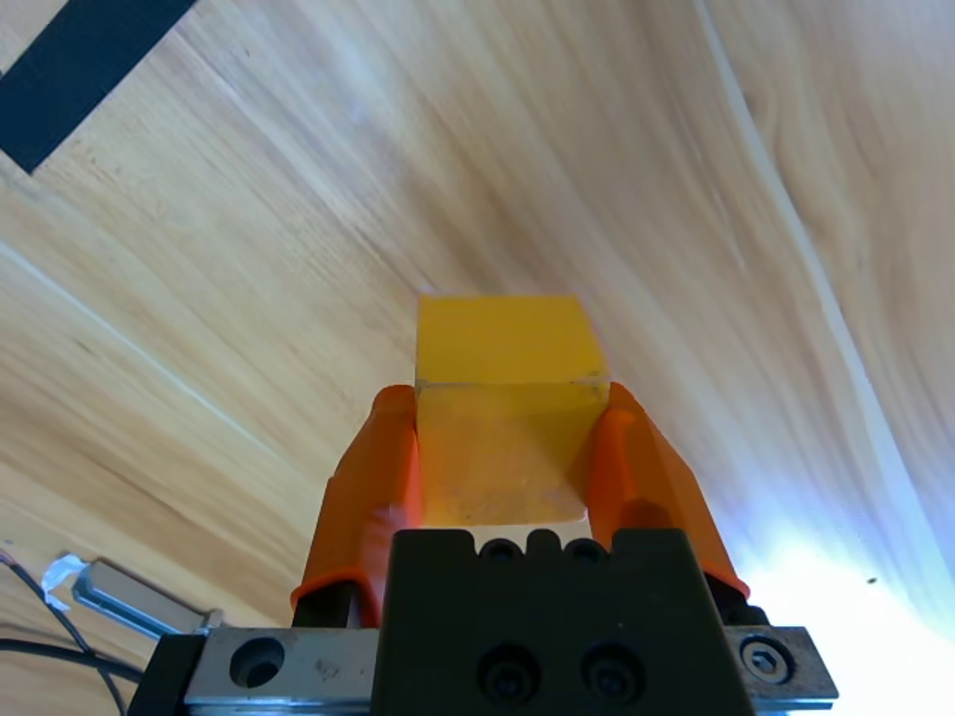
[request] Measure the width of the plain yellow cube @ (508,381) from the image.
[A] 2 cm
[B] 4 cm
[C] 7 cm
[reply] [B]
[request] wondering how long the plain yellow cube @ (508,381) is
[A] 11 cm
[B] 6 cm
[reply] [B]
